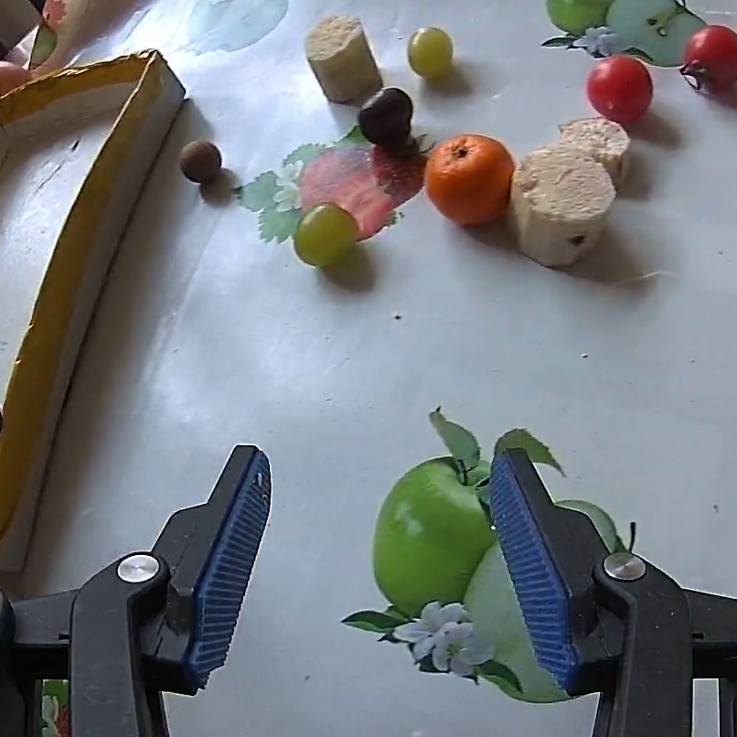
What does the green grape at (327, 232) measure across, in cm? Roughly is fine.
That'd be about 2 cm.
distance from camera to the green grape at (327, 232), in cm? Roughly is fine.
21 cm, roughly.
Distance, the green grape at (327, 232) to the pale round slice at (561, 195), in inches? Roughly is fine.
About 3 in apart.
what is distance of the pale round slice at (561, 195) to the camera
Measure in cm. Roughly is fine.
The pale round slice at (561, 195) sits about 18 cm away.
